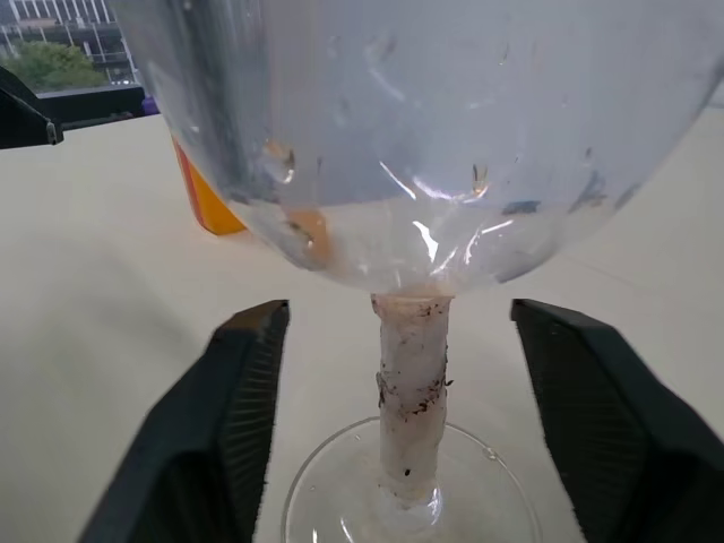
| depth excess of the spot at (135, 260) over the spot at (397, 404) | 16.3cm |
| farther item, the spot at (561, 341) vs the spot at (182, 334) | the spot at (182, 334) |
| the spot at (425, 379) depth from viewpoint | 9.0cm |
| the spot at (241, 390) z distance from camera | 6.6cm |
